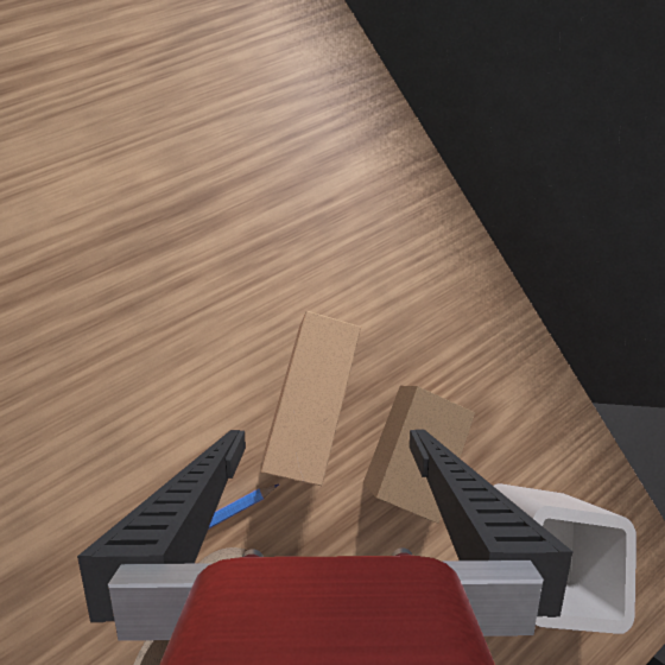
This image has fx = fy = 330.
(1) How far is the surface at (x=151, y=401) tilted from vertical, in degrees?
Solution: about 90 degrees
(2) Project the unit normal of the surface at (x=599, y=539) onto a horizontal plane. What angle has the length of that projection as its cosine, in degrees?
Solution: about 0 degrees
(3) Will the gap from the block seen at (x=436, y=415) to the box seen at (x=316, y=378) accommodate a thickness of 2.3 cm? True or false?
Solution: true
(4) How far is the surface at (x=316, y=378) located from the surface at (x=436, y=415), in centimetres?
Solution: about 10.7 cm
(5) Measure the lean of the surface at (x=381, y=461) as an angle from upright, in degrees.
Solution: about 0 degrees
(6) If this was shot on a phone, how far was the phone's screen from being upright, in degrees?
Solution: about 77 degrees
